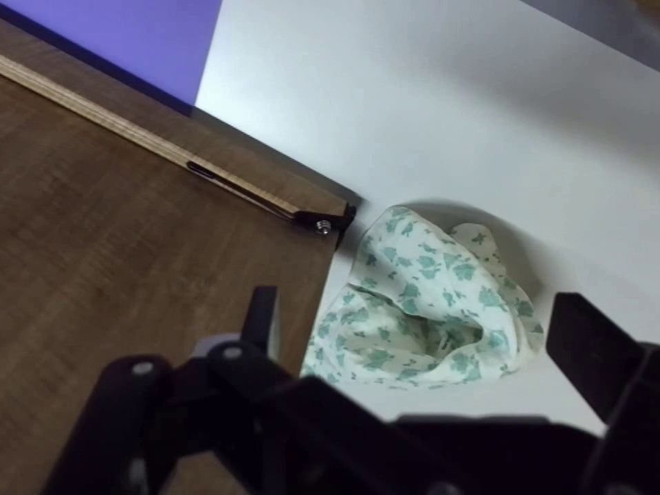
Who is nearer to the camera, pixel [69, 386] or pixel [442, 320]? pixel [69, 386]
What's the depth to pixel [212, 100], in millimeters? 386
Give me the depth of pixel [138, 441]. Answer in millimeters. 86
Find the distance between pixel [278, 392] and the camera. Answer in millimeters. 93
